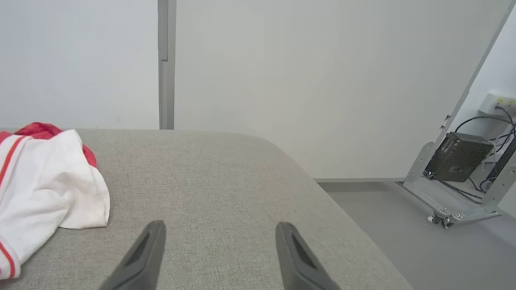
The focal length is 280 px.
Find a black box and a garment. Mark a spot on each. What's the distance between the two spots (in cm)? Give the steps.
Black box: at (463, 150), depth ≈ 115.4 cm
Garment: at (3, 186), depth ≈ 24.2 cm
Gap in the image plane ≈ 124.3 cm
Depth gap = 115.4 − 24.2 = 91.2 cm
Straight-line distance = √(gap in the image plane² + depth gap²) = √(124.3² + 91.2²) = 154.2 cm
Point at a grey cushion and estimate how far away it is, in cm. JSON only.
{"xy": [216, 183], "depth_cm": 37.3}
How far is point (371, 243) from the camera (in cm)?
34.1
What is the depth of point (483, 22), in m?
0.763
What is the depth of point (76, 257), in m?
0.243
